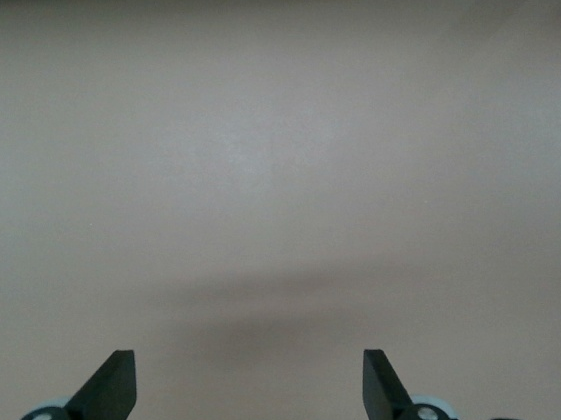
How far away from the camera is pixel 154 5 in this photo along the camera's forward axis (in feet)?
1.892

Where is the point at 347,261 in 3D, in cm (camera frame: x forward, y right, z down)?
(59.4, 10.2, 7.9)

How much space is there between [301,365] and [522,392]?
349 millimetres

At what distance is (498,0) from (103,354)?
2.651 feet

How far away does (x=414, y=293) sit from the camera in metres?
0.592

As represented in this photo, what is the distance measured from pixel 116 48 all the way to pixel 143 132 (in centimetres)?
13.2

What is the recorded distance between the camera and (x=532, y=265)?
598 mm

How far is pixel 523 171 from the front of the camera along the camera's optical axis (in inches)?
23.25

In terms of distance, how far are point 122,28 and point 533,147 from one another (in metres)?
0.647

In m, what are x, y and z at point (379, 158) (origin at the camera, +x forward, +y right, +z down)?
(0.593, 0.151, -0.078)

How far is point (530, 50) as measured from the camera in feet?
1.940

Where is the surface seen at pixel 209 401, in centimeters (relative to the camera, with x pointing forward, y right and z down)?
(59.3, -11.0, 29.6)

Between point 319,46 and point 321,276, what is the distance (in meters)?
0.347

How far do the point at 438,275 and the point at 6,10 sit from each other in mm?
762

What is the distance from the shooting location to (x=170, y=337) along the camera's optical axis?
58.7 centimetres

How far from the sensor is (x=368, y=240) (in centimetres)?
59.5

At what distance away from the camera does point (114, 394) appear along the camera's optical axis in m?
0.130

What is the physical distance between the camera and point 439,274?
0.593m
